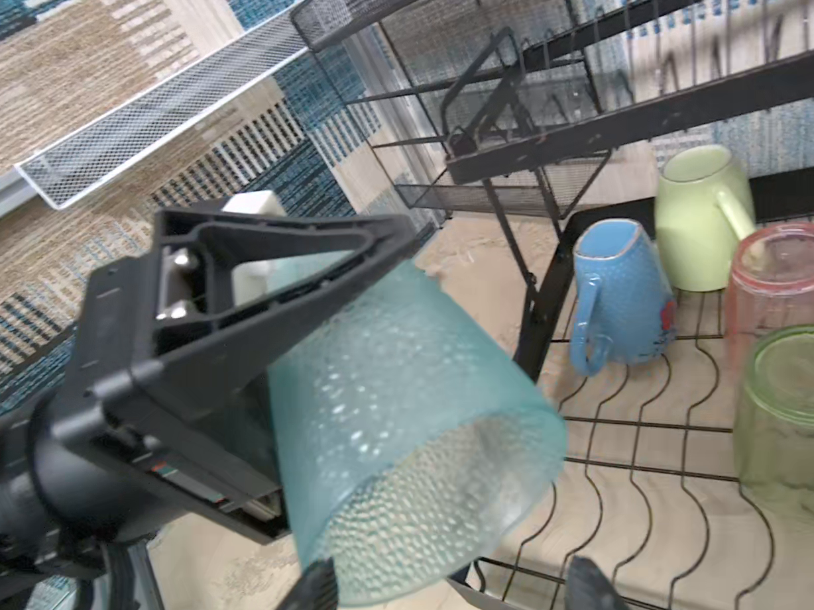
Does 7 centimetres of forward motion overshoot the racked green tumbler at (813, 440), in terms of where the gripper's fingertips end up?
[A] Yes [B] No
B

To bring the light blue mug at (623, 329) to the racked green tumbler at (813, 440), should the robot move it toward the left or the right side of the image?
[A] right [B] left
A

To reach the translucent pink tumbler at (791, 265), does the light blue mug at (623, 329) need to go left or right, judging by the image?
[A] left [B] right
B

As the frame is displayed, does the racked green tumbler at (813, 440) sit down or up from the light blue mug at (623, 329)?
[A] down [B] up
A

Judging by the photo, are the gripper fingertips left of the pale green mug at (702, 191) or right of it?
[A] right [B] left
B

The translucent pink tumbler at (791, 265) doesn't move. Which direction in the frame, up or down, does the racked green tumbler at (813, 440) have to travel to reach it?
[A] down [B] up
B

